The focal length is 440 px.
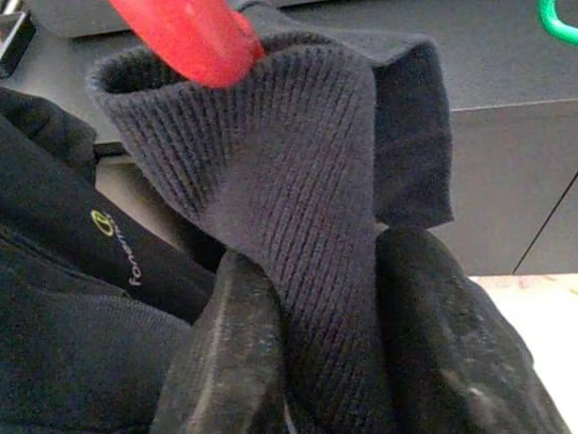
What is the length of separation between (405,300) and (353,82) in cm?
3.4

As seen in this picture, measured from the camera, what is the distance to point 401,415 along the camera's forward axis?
0.07 meters

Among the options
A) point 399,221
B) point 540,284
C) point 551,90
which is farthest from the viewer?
point 540,284

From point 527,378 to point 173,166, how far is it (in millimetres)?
58

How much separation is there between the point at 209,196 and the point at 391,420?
0.152ft

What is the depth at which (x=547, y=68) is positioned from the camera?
347mm

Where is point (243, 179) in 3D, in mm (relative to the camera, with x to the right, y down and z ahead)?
(-7, -6, 68)

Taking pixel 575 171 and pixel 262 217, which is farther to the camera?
pixel 575 171

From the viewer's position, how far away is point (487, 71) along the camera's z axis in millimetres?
356

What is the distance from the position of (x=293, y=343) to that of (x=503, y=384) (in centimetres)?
3.0

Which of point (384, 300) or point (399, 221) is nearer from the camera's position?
point (384, 300)

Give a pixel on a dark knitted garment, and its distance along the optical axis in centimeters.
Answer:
(307, 236), 6.5 centimeters

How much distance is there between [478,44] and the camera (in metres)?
0.38

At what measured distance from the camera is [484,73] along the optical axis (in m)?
0.36

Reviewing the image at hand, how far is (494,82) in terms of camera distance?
348mm

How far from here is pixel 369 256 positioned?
0.07 m

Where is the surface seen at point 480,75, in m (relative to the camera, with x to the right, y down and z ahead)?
(0.158, -0.117, 0.355)

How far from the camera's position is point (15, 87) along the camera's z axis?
47.3 cm
